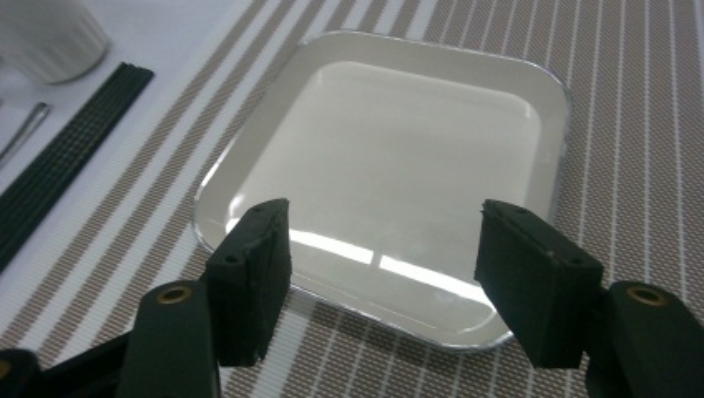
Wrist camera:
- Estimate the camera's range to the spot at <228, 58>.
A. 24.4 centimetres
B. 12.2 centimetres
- A.
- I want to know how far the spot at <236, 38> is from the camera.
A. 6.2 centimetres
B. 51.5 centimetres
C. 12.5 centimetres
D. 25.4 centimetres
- D.
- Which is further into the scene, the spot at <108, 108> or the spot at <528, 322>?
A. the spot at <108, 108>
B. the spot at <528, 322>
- A.
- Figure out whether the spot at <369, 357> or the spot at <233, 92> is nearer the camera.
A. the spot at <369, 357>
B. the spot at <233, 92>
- A.
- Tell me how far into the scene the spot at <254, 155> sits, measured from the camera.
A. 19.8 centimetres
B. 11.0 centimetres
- A.
